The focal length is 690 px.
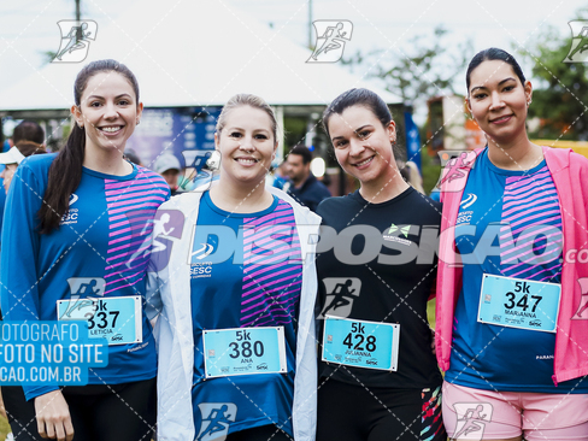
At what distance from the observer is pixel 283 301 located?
2224mm

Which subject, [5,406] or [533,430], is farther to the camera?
[5,406]

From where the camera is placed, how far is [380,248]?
7.30ft

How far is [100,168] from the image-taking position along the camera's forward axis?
2.31 meters

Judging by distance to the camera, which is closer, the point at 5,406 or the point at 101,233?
the point at 101,233

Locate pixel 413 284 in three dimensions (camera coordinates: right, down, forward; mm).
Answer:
(390, 209, 2225)

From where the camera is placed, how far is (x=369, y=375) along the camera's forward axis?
2.23 metres

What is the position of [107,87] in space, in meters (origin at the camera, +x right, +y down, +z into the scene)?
(-0.60, -0.43, 2.28)

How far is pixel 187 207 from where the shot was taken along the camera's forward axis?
7.43ft

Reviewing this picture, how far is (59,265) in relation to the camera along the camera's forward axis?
2204 mm

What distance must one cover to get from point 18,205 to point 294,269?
0.86 meters

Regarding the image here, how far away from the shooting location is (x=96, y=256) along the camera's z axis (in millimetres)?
2200

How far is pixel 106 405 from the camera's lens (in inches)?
88.5

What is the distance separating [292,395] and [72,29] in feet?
8.55

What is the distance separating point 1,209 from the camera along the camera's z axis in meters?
4.43

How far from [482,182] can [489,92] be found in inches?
11.5

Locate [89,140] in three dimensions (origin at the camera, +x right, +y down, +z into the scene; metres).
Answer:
(-0.66, -0.26, 2.31)

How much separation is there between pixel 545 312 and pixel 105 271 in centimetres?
137

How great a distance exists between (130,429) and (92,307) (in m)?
0.41

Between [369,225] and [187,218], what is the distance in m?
0.58
